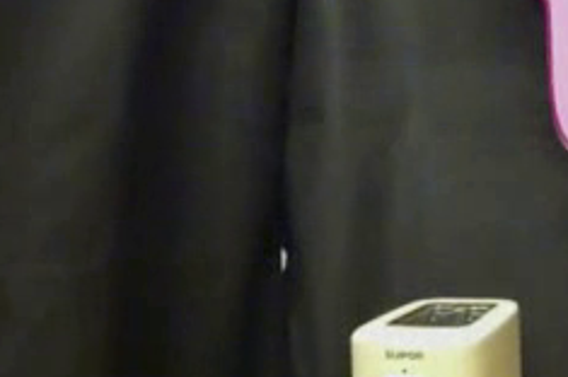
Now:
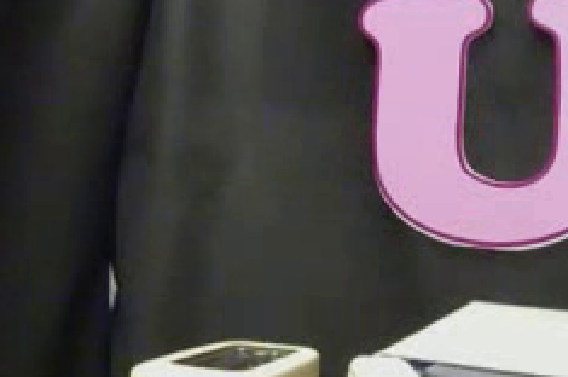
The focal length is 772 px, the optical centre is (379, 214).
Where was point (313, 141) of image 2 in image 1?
[485, 96]
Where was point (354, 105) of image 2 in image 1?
[524, 58]
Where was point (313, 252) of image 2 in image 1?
[495, 206]
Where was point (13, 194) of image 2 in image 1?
[193, 169]
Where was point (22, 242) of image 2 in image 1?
[206, 218]
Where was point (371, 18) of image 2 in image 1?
out of view
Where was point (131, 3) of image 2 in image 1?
out of view
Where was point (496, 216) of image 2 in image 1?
out of view
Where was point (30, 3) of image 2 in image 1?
out of view
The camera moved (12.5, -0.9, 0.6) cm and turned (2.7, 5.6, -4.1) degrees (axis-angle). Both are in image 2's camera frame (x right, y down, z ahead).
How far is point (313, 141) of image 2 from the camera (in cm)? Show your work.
In image 1: (485, 96)
Lens distortion: too large to triangulate
Estimated depth ≈ 87.5 cm
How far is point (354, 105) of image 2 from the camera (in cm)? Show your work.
In image 1: (524, 58)
Lens distortion: too large to triangulate
Estimated depth ≈ 85.8 cm
